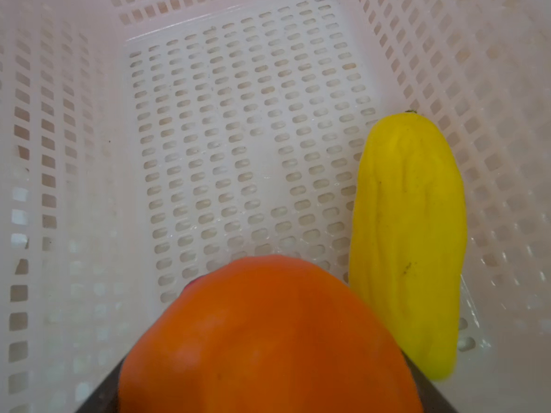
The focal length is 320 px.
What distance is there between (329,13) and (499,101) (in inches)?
5.79

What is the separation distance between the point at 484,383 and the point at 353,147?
0.144 m

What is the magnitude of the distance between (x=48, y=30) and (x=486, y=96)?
0.250 metres

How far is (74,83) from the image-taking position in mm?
192

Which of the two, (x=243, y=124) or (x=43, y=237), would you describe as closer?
(x=43, y=237)

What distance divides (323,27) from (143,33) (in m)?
0.149

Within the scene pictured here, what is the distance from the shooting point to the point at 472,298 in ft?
0.637

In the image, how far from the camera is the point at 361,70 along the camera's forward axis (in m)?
0.228

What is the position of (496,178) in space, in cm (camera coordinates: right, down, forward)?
(11.2, -1.4, 16.5)

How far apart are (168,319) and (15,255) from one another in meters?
0.109

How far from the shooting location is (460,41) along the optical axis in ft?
0.525

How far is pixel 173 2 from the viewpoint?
0.785 feet

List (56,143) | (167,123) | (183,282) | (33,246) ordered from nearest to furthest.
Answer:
1. (33,246)
2. (56,143)
3. (183,282)
4. (167,123)

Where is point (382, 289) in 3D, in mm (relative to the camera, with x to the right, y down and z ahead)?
(47, 34, 147)

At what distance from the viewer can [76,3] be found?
0.674ft

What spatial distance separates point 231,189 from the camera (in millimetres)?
213

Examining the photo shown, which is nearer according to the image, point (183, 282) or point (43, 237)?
point (43, 237)

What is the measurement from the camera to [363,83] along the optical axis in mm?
227

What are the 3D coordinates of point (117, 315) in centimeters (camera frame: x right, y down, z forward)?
(-9.0, 5.7, 18.1)

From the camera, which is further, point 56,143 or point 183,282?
point 183,282

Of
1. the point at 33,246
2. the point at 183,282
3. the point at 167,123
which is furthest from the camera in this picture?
the point at 167,123

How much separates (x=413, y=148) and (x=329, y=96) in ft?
0.291

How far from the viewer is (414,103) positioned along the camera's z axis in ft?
0.659
